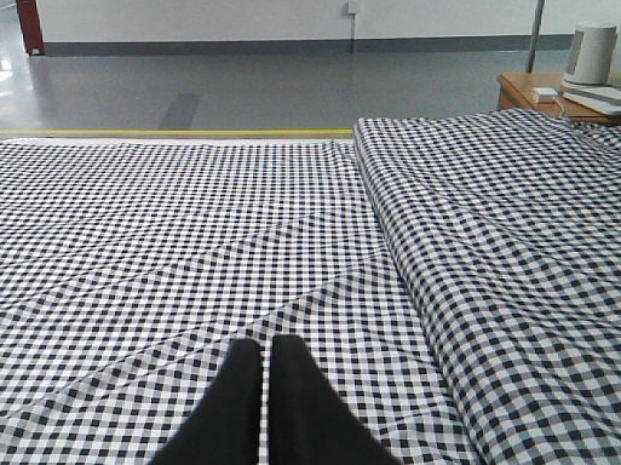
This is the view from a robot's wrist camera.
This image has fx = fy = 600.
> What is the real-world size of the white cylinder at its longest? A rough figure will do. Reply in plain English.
The overall length of the white cylinder works out to 0.2 metres.
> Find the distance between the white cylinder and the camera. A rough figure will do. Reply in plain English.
Looking through the camera, the white cylinder is about 1.8 metres away.
